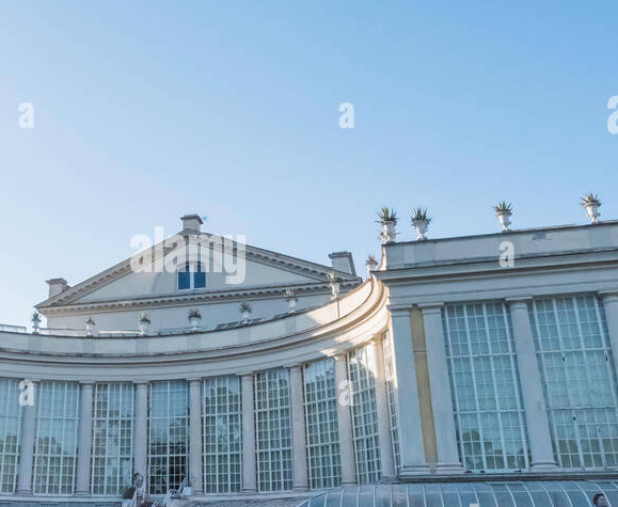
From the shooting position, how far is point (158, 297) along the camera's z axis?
4705 centimetres

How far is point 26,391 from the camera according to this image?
36561mm

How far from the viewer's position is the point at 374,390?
31.9m

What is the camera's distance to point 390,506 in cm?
2461

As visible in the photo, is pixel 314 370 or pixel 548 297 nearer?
pixel 548 297

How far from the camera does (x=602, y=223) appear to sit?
3145cm

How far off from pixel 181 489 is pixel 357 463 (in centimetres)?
985

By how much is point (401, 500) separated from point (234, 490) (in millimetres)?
13576

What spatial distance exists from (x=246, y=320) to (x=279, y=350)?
4019 mm

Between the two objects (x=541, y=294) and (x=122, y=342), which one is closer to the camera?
(x=541, y=294)

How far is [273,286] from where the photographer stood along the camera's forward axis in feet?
156

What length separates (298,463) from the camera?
34507mm

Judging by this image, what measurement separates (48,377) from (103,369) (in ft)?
10.1

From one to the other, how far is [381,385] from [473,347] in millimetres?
4206

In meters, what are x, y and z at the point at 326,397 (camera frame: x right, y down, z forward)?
(0.73, 7.17, 34.84)

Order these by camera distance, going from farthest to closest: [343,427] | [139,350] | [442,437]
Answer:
[139,350]
[343,427]
[442,437]

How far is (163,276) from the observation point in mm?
48621

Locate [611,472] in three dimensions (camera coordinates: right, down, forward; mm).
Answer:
(10832, 8133, 27521)

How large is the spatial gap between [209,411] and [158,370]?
12.4 ft

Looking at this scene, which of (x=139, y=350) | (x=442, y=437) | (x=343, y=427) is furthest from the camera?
(x=139, y=350)

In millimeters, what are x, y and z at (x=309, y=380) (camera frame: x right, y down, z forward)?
(-108, 6518, 35789)

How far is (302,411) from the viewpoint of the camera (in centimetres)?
3546

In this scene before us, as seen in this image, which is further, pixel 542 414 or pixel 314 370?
pixel 314 370
